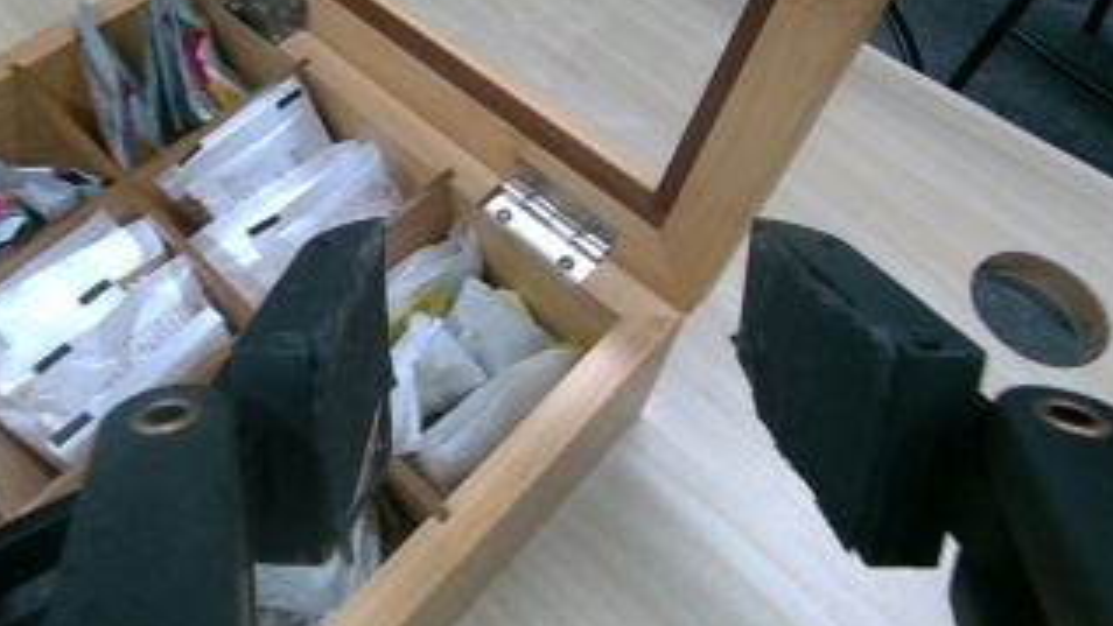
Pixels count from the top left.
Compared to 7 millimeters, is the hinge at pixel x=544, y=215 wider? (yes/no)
yes
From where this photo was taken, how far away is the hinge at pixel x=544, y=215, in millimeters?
221 millimeters
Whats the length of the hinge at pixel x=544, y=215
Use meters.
0.037 meters
